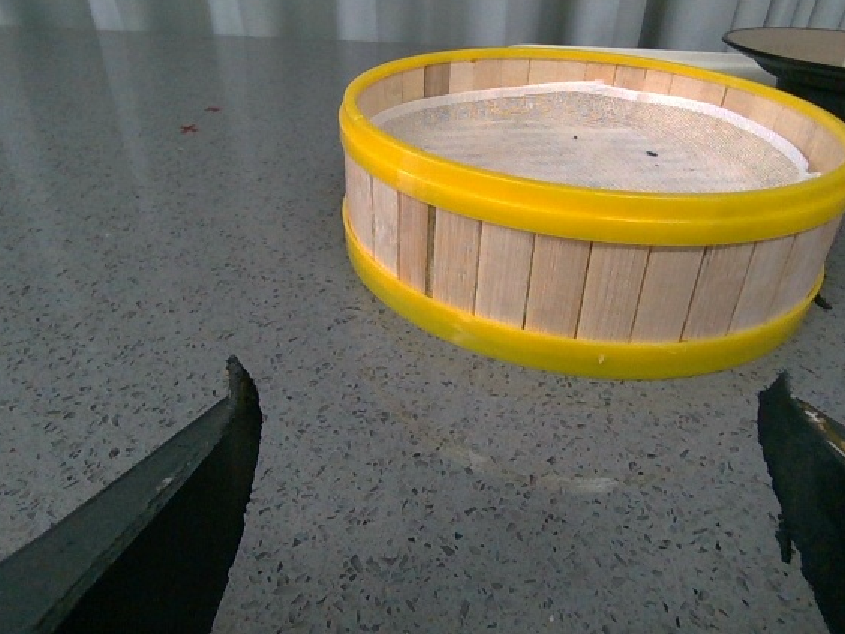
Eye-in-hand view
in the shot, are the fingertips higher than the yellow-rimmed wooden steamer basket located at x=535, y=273 no
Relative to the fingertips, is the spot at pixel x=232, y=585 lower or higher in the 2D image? lower
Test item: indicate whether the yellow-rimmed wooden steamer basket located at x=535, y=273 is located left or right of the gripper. right
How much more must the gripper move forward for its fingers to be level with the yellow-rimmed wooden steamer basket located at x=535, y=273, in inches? 3.4 in
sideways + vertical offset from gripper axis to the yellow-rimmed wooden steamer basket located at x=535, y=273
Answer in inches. right by 0.7 in; down by 0.9 in
